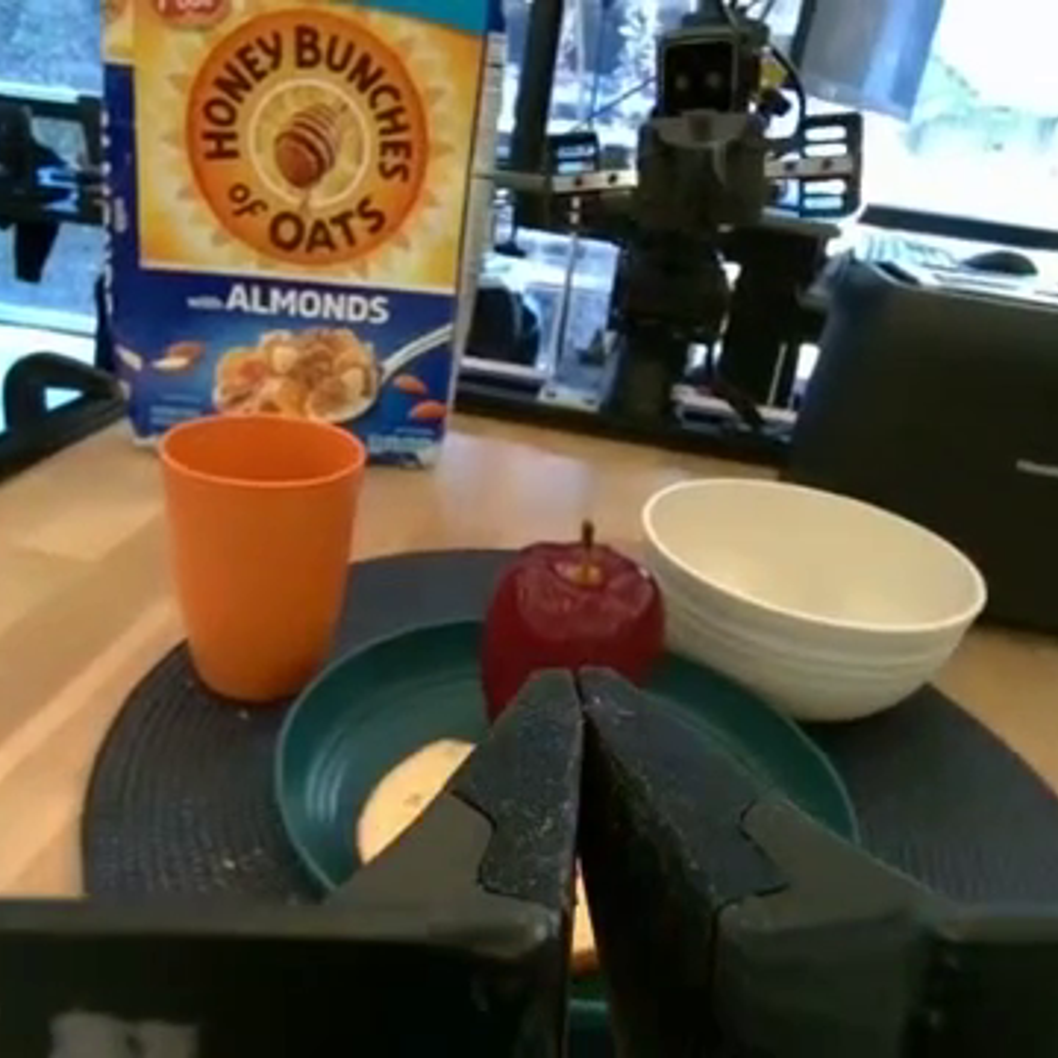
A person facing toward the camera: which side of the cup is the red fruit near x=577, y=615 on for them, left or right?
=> Left
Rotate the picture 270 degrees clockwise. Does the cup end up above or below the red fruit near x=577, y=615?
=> Below
